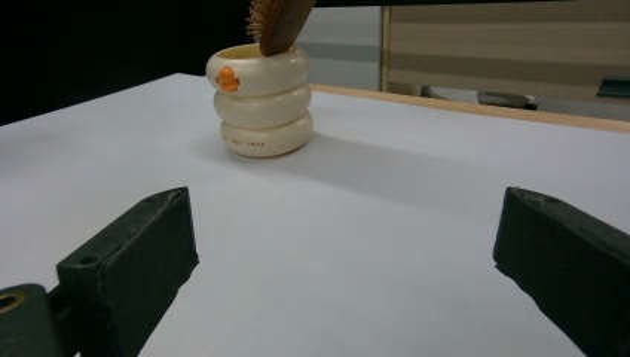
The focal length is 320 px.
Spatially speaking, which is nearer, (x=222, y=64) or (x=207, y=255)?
(x=207, y=255)

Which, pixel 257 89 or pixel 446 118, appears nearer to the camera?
pixel 257 89

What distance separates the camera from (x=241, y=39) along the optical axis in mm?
1522

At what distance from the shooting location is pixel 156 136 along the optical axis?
413 millimetres

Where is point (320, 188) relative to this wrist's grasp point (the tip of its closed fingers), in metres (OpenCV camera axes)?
(-0.004, 0.002, 0.171)

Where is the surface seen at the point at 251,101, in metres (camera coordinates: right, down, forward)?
(-0.058, -0.071, 0.303)

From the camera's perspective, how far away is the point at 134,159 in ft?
1.18

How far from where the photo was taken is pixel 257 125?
0.31m

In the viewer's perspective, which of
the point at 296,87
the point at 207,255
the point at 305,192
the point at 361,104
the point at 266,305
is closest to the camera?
the point at 266,305

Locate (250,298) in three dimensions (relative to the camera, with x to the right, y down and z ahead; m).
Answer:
(-0.038, 0.071, 0.190)

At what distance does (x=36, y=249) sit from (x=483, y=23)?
4.658 ft

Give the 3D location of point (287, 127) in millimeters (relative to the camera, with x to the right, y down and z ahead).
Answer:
(-27, -51, 326)

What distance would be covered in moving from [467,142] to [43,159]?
47.9 centimetres

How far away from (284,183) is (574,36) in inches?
50.80

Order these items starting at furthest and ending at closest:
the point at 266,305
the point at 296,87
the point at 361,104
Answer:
the point at 361,104
the point at 296,87
the point at 266,305

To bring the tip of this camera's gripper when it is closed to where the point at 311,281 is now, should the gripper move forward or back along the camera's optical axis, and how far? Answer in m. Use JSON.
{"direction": "forward", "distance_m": 0.085}

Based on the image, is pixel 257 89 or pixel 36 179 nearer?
pixel 257 89

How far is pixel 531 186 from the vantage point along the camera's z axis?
259 millimetres

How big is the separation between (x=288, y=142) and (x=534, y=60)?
4.102 ft

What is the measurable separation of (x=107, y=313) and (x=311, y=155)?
0.28m

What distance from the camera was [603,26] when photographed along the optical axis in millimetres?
1028

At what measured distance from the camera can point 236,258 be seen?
219mm

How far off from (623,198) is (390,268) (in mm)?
190

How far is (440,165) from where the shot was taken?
29.7cm

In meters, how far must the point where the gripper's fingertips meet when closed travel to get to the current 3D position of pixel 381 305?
0.10

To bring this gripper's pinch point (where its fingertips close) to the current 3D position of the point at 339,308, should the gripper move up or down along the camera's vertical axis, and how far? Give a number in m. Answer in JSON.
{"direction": "down", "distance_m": 0.066}

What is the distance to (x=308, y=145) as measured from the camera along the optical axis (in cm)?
35.8
